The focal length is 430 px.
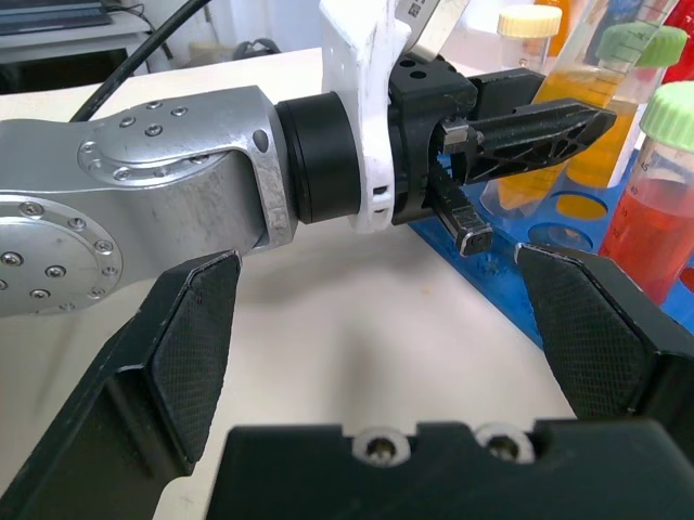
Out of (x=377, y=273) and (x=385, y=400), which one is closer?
(x=385, y=400)

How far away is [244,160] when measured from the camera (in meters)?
0.135

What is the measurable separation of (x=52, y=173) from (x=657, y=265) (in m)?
0.197

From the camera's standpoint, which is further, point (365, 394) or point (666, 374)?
point (365, 394)

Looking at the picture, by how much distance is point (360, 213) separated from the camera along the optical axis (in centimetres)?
16.1

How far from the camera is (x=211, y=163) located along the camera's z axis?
128 mm

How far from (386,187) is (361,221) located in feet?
0.063

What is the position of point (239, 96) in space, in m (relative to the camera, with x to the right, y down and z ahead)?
(-0.034, -0.053, 0.141)

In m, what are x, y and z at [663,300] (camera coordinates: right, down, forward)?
(0.121, 0.016, 0.160)

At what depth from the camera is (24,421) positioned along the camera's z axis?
0.175 metres

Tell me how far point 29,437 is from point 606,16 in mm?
274

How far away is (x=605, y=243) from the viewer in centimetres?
16.0

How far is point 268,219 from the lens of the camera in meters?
0.145

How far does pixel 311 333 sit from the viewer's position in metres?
0.207

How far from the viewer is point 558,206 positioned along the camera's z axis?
0.725 feet

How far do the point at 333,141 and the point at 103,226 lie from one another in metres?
0.076

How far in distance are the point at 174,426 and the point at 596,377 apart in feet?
0.228

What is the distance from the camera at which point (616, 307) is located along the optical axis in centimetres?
6.8

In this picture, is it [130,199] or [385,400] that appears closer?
[130,199]

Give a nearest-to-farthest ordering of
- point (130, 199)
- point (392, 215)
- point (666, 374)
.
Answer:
1. point (666, 374)
2. point (130, 199)
3. point (392, 215)

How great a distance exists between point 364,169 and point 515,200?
0.305ft

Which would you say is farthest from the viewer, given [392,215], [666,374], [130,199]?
[392,215]

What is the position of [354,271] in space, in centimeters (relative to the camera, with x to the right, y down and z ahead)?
(0.7, 0.7, 24.1)
